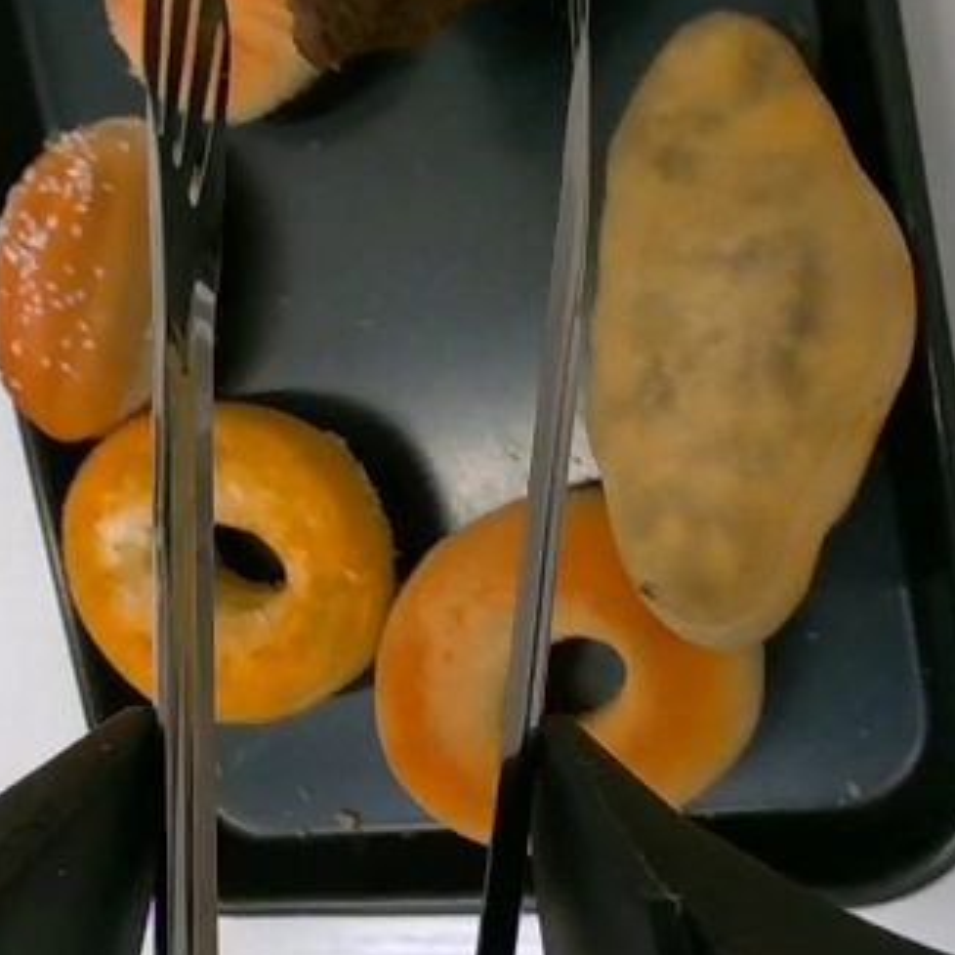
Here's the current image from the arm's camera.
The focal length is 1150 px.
Prompt: Is the oblong loaf at (745,306) too wide relative to a 0.026 m gripper opening?
(A) No (B) Yes
Response: (B) Yes

Prompt: In the photo, is the sesame bun at (71,276) further right or further left than the oblong loaf at (745,306)?
(A) right (B) left
Response: (B) left

